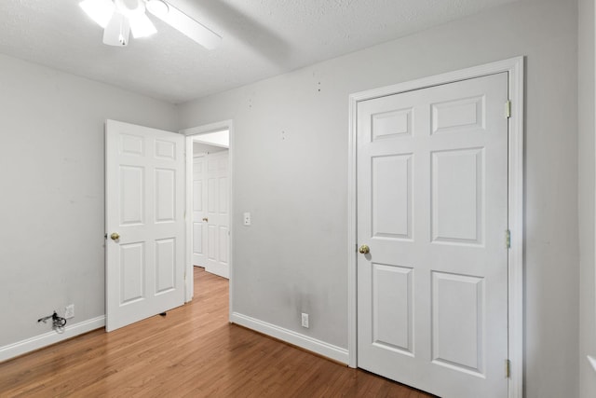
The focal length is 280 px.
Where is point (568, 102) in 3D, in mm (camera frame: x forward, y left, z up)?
(1508, -1432, 513)

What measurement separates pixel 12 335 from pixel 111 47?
242 cm

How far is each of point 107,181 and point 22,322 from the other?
133 centimetres

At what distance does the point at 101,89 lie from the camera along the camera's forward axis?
9.33 feet

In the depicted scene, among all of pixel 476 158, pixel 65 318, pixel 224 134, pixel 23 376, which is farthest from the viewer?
pixel 224 134

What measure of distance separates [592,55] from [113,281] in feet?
12.3

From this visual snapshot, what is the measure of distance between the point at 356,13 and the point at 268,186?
5.03 ft

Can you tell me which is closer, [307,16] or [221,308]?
[307,16]

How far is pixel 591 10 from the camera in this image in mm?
1271

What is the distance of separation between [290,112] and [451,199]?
1497 mm

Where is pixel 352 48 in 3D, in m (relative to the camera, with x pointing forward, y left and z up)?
(2.16, -0.41, 1.14)

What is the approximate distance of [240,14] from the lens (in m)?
1.76

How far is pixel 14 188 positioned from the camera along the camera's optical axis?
7.57ft

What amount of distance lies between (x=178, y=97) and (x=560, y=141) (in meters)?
3.38

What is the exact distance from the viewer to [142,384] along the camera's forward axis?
1.97 m

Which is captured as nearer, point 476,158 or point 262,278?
point 476,158

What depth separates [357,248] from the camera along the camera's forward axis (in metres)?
2.18

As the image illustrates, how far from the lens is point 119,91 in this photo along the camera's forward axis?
2982mm

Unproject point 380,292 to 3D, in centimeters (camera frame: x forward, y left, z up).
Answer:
(208, -60, -68)

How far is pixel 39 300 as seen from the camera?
245cm

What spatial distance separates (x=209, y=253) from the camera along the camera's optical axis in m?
5.02

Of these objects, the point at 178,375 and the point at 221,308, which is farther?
the point at 221,308

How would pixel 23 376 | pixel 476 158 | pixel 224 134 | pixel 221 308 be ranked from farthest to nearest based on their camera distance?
pixel 224 134 > pixel 221 308 > pixel 23 376 > pixel 476 158
